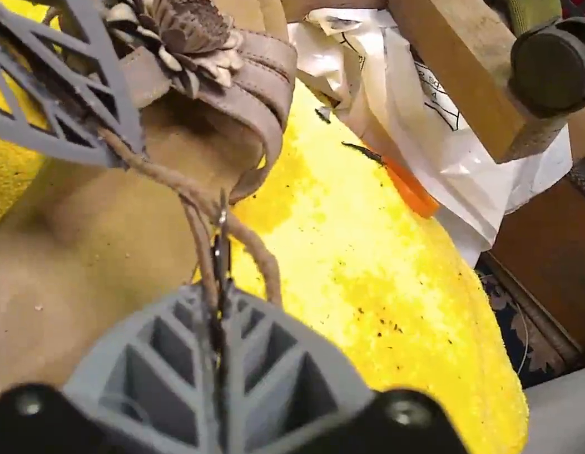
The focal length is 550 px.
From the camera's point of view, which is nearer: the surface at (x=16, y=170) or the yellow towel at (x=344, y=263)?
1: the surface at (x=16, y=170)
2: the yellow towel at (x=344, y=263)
1
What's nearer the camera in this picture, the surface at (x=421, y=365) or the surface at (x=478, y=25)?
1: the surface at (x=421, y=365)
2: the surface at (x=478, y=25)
1
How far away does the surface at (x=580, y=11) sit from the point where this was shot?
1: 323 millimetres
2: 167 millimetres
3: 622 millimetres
3
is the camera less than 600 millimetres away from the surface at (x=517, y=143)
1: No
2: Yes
2
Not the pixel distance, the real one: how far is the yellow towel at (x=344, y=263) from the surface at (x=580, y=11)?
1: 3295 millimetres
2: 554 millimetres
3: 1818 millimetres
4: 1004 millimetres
2
